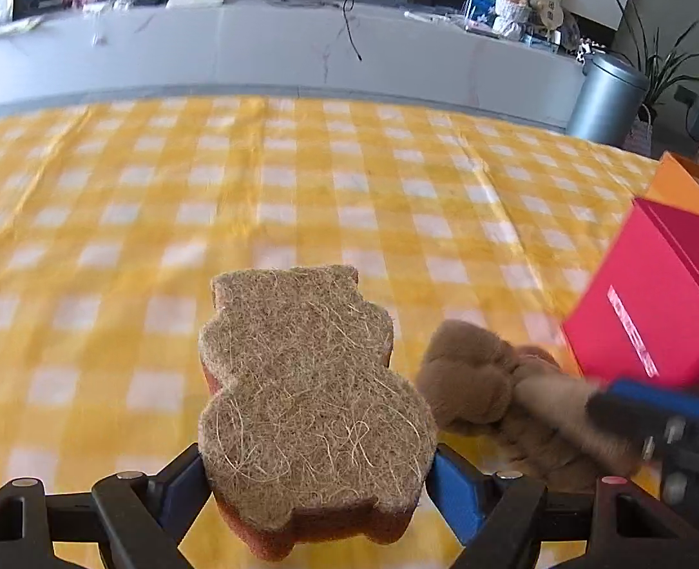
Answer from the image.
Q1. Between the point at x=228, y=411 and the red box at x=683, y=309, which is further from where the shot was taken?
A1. the red box at x=683, y=309

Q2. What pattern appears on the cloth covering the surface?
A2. The cloth has a yellow and white checked pattern.

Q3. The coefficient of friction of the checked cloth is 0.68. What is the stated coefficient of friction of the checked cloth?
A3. The coefficient of friction of the checked cloth is 0.68.

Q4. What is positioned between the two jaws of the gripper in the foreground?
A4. A bear-shaped sponge

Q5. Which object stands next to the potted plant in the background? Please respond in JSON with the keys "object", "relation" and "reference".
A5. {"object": "grey bin", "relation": "next to", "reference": "potted plant"}

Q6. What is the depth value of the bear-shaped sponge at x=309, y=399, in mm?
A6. 137 millimetres

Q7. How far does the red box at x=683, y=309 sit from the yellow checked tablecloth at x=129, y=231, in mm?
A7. 365 millimetres

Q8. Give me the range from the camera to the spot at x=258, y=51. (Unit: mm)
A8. 1494 millimetres

